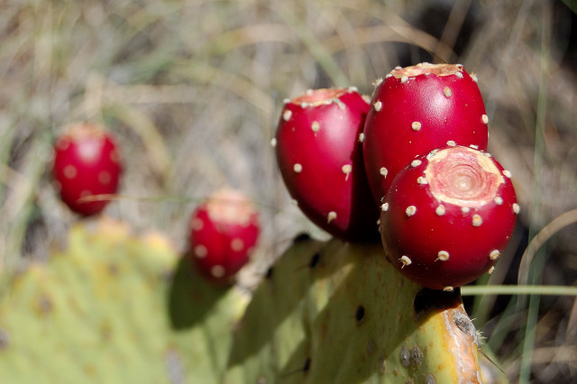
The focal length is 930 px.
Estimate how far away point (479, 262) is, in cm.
25.9
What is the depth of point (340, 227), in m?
0.319
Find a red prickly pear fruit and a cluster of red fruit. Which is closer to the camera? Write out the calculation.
Red prickly pear fruit: pixel (328, 161), depth ≈ 30.7 cm
Cluster of red fruit: pixel (403, 171), depth ≈ 26.7 cm
Comparison: 26.7 < 30.7
Answer: cluster of red fruit
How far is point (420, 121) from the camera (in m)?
0.279
